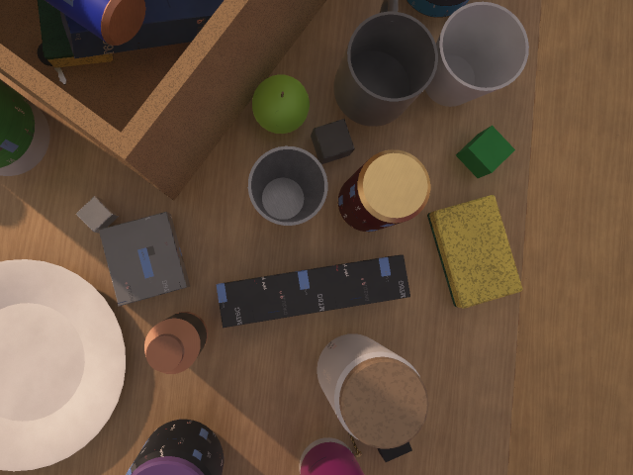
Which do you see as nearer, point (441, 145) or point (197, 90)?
point (197, 90)

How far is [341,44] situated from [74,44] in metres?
0.284

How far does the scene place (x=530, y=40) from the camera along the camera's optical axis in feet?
2.068

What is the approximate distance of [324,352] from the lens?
1.834ft

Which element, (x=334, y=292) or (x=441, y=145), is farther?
(x=441, y=145)

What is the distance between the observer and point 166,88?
36.1cm

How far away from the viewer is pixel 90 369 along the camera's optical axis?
54.6 centimetres

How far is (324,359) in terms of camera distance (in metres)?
0.541

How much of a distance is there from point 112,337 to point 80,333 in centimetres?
3.7

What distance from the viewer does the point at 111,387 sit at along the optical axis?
539mm

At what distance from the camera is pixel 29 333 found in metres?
0.543

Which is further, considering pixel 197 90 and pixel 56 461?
pixel 56 461

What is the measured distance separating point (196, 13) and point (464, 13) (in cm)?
26.4

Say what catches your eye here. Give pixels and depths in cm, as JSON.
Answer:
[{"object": "plate", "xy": [18, 365], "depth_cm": 54.0}, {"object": "bottle", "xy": [175, 342], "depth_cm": 43.7}, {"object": "cup", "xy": [478, 53], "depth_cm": 59.5}]

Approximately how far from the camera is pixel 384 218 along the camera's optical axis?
475 millimetres

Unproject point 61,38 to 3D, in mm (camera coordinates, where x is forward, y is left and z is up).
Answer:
(534, 263, 206)

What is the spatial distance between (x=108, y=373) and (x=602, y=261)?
1174 millimetres

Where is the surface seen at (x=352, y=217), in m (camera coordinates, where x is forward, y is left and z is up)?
(0.544, -0.036, 0.021)
